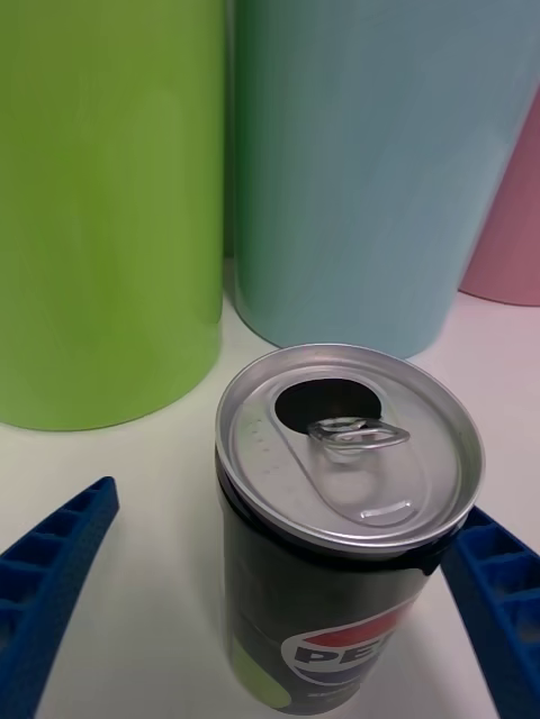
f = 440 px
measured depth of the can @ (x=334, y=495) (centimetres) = 7.5
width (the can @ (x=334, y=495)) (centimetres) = 4.6
